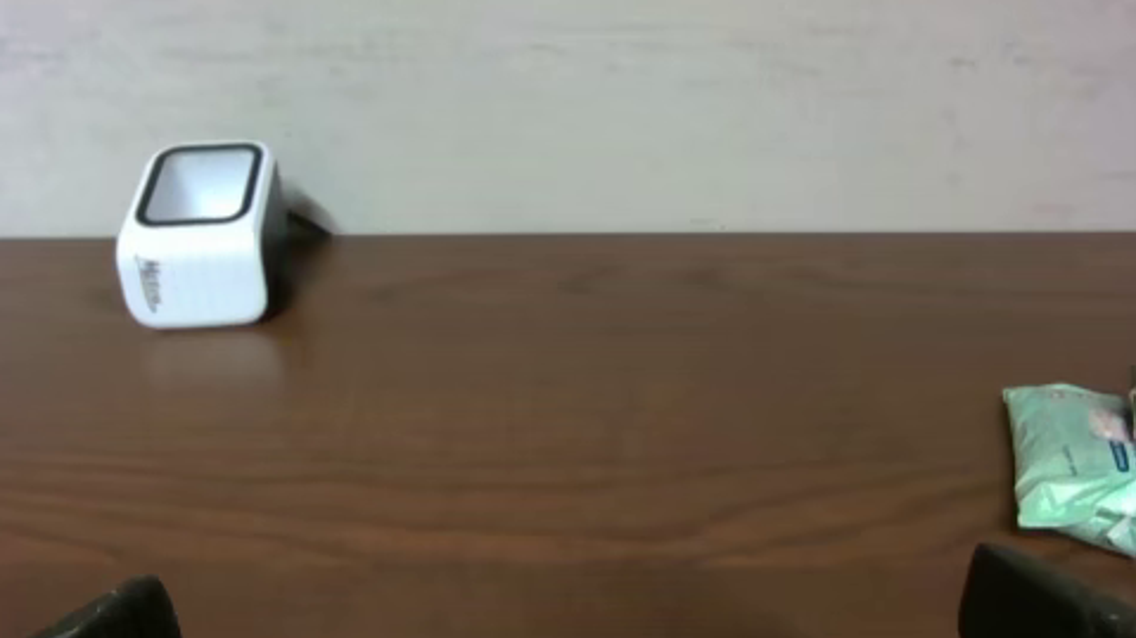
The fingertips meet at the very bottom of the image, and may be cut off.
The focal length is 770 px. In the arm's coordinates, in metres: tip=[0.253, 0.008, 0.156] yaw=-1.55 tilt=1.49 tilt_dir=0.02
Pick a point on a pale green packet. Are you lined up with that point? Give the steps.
Pale green packet: pixel (1103, 489)
Where the gripper would land if lowered vertically: below the picture
Offset right in the picture ≈ 0.226 m
Offset up in the picture ≈ 0.183 m
Picture right, in the arm's axes = (cos(yaw), sin(yaw)) = (cos(-1.55), sin(-1.55)) = (0.021, -1.000)
Picture up, in the arm's axes = (-sin(yaw), cos(yaw)) = (1.000, 0.021)
Move = offset right × picture right + offset up × picture up = 0.226 × (0.021, -1.000) + 0.183 × (1.000, 0.021) = (0.188, -0.222) m
Goal = tip + move = (0.253, 0.008) + (0.188, -0.222) = (0.441, -0.214) m
Distance to move = √(0.188² + (-0.222)²) = 0.291 m
Lined up (within 0.02 m)? 0.291 ≥ 0.02, so no
